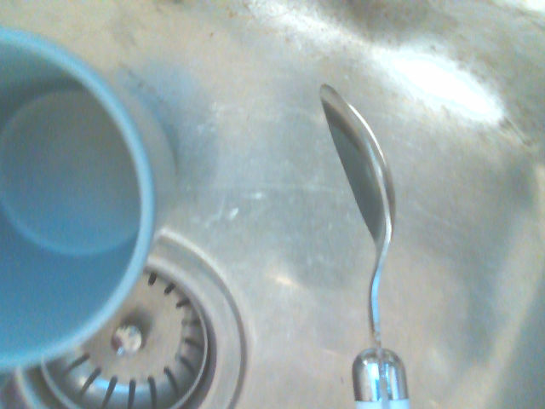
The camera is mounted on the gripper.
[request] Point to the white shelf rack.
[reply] no white shelf rack in view
[request] Ranking pixel 71,35 and pixel 94,350 by distance from the camera, which comes out farther?
[reply] pixel 94,350
[request] The drain located at 146,336 is less than 55 centimetres from camera, true?
[reply] yes
